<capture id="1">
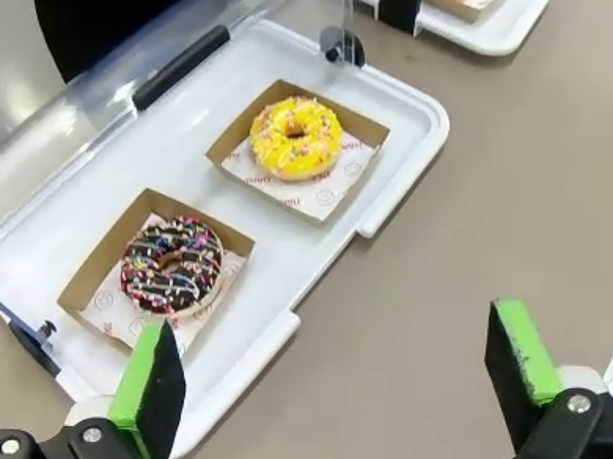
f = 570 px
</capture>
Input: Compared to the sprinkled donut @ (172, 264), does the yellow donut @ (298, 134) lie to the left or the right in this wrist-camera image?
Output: right
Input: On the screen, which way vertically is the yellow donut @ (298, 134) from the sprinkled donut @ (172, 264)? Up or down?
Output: up
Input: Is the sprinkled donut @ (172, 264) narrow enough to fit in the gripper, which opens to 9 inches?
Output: yes
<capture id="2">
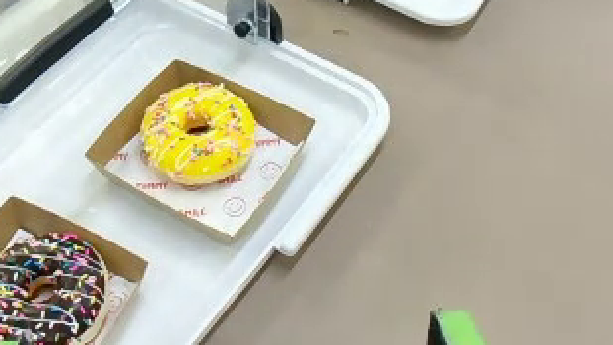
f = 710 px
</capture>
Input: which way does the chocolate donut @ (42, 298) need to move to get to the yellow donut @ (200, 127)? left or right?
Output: right
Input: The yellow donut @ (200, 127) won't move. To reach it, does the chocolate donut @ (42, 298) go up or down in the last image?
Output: up
